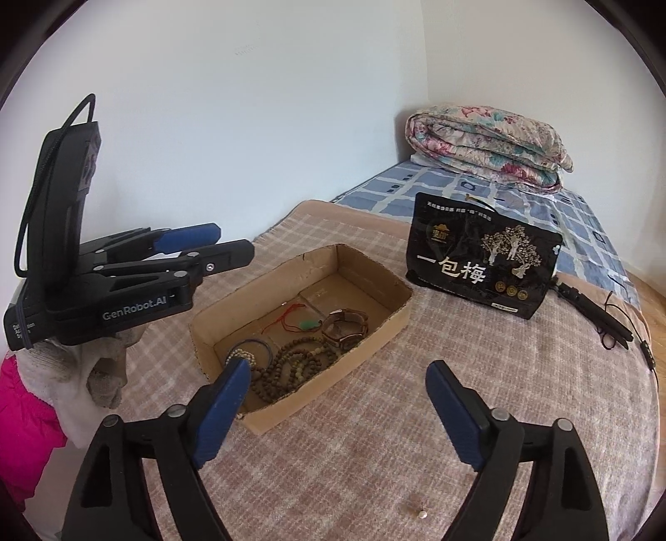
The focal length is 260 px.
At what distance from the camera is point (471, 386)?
10.53 inches

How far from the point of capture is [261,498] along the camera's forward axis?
7.52 inches

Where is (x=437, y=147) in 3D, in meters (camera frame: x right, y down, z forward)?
(0.427, -0.593, 0.894)

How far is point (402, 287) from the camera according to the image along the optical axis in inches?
12.85

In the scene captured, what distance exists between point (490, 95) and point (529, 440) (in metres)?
1.587

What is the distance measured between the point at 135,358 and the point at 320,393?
33.0cm

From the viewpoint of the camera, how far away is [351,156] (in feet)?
2.493

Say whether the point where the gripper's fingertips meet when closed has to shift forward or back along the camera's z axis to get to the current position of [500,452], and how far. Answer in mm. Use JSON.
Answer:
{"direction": "back", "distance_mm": 78}

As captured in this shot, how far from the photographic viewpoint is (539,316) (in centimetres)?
32.9

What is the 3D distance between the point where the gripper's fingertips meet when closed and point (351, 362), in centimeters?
15.6

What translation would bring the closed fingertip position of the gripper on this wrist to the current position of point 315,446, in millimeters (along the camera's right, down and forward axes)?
(-22, 131, 106)

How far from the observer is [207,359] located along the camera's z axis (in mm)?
282

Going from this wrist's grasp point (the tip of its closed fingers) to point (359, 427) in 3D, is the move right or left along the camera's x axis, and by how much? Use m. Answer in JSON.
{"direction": "right", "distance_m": 0.025}

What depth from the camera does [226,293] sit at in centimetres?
42.9

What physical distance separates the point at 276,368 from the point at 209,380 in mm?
92

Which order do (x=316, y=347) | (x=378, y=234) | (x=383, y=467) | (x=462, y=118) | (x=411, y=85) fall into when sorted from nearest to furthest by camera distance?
(x=383, y=467), (x=316, y=347), (x=378, y=234), (x=462, y=118), (x=411, y=85)

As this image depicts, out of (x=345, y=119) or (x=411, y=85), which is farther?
(x=411, y=85)

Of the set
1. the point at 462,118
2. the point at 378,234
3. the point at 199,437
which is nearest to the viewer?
the point at 199,437

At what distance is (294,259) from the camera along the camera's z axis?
0.382 metres

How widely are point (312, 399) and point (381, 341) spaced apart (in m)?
0.109

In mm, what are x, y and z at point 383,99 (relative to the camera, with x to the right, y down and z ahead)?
(184, -732, 777)

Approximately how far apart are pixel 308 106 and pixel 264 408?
25.88 inches

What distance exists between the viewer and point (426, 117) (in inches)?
32.66

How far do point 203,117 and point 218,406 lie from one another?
0.482m

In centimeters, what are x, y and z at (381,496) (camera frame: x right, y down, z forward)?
(4.5, 20.3, 18.8)

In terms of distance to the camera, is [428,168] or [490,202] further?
[428,168]

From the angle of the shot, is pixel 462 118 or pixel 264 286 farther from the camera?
pixel 462 118
